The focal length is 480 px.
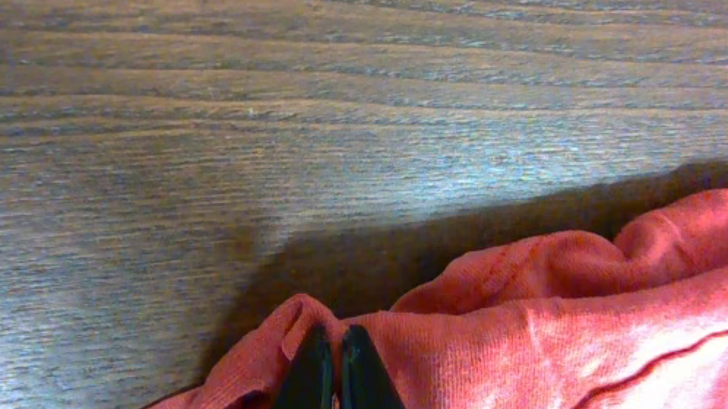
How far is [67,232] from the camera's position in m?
0.092

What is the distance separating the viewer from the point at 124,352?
0.103m

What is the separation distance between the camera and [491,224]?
0.412 ft

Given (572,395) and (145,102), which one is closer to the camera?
(145,102)

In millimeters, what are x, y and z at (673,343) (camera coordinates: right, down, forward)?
(80, 36, 127)

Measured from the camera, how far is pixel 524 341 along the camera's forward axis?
0.110m

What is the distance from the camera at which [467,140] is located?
11.6cm

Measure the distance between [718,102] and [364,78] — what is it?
10.9 cm

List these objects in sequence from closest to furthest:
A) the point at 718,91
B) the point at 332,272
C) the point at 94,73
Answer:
the point at 94,73 < the point at 332,272 < the point at 718,91

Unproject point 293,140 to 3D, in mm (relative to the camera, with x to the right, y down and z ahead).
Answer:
(-15, -14, 102)

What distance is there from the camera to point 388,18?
10.1 centimetres

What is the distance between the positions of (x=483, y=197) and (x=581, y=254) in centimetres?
2.9

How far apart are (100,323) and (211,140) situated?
0.151 feet

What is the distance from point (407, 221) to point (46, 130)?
0.079 m

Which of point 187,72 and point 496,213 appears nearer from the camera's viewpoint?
point 187,72

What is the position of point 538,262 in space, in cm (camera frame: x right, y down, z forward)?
(4.4, 1.5, 12.3)

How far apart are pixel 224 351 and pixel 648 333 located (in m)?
0.104

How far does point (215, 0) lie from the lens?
0.089m

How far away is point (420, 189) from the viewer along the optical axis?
0.116 meters

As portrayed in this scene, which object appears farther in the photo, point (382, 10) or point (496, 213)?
point (496, 213)

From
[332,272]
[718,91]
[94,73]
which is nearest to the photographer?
[94,73]

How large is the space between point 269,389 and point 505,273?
6.2 cm

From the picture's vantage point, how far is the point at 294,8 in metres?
0.094
